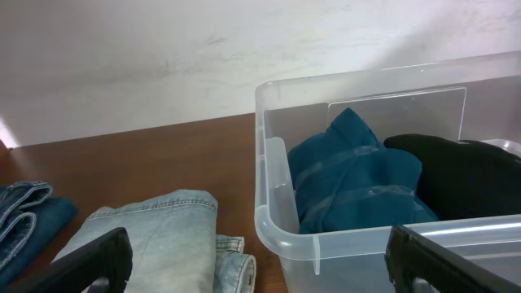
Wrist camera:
Would rotating the camera to the right push the container @ x=451, y=100 further from the centre of view?
No
Which side edge, left or right, could the blue garment @ x=355, y=177 reach only after the longer sideways trip?
Left
Relative to the blue garment @ x=355, y=177, is the camera's pointing error a leftward one?
Yes
